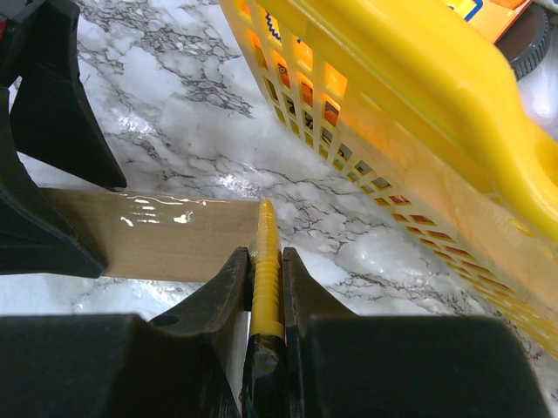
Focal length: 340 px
Q: Let me know whether the point at [61, 252] is farther from the camera than 10 centimeters.
A: Yes
Q: what depth is the point at [255, 223] at
No need to be exact. Use a full sentence.
A: Looking through the camera, the point at [255, 223] is about 21 centimeters away.
Q: camera to the point at [183, 178] distance pls
No need to be exact. Use a full sentence.
A: The distance from the camera to the point at [183, 178] is 30 centimeters.
Q: Going by depth from the camera, is the point at [464, 385] the nearer one relative to the point at [275, 196]?
A: Yes
Q: How far is it from the point at [303, 58] over to the point at [61, 252]? No need to be exact. Use a full sentence.
A: The segment joining the point at [303, 58] and the point at [61, 252] has a length of 16 centimeters.
Q: Find the real distance, not the image one, between the point at [183, 178] and the point at [421, 171]. No need to be exact. Use a full sentence.
A: Between the point at [183, 178] and the point at [421, 171], the distance is 22 centimeters.
